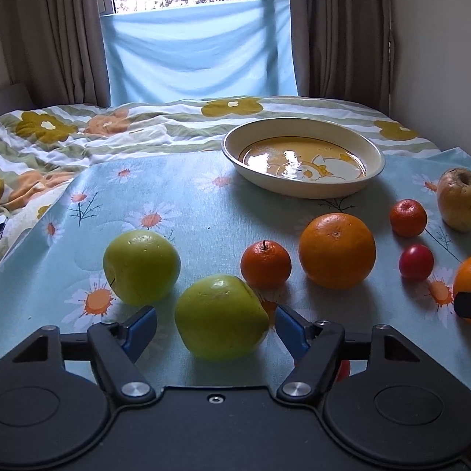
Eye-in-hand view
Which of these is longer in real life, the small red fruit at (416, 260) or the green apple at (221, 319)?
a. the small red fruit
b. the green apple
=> b
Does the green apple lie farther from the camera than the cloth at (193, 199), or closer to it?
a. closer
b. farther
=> a
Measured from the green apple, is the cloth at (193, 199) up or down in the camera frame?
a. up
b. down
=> a
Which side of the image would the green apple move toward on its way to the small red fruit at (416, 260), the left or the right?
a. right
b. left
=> a
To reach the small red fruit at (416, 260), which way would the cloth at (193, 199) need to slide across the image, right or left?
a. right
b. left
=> a
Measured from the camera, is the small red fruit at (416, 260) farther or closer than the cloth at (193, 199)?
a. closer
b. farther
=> a
